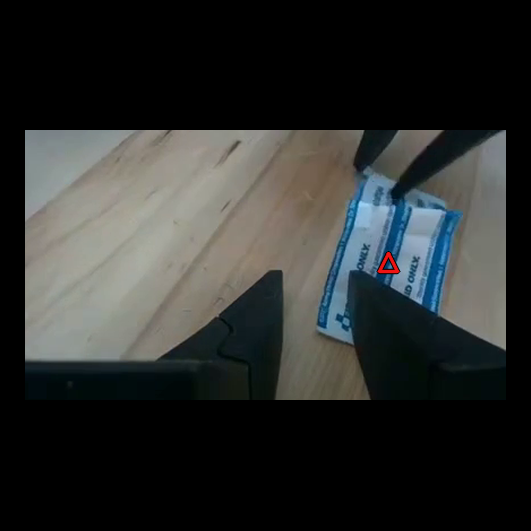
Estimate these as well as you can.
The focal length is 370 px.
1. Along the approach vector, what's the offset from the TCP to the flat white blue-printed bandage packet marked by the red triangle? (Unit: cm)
~1.9 centimetres.
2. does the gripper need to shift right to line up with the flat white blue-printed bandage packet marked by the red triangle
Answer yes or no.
Yes.
